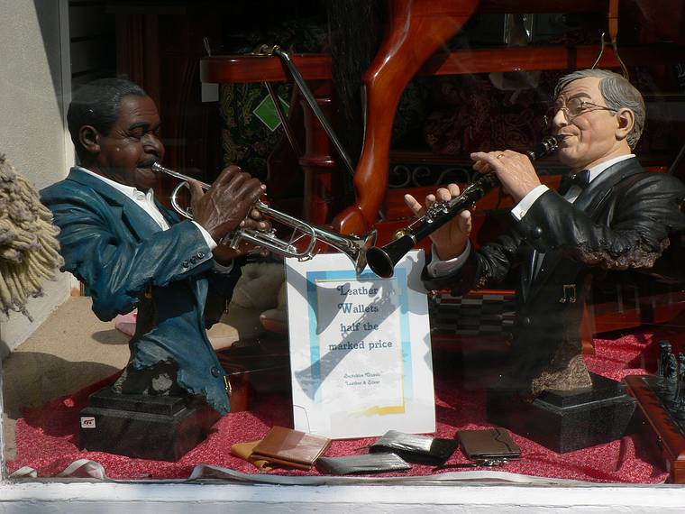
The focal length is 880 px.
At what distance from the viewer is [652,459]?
2451 mm

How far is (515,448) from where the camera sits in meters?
2.46

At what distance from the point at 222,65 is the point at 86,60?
1.21 feet

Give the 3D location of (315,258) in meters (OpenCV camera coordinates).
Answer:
(-0.08, 0.00, 2.56)

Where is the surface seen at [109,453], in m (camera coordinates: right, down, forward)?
(-0.65, 0.55, 2.47)

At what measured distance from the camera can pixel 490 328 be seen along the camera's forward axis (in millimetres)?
2795

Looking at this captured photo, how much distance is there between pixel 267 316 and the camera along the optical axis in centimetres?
282

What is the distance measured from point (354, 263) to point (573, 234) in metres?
0.61

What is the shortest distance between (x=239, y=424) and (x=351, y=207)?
2.38ft

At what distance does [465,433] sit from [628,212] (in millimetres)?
768

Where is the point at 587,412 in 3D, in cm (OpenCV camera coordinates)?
(69, 44, 249)

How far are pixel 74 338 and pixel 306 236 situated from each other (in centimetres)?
76

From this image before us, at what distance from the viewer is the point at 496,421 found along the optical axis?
8.65ft

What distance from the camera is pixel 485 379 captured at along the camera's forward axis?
2723 millimetres

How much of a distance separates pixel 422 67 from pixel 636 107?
62 centimetres

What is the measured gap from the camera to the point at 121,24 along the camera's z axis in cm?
242

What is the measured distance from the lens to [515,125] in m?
2.68

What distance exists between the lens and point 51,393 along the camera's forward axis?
8.59 feet
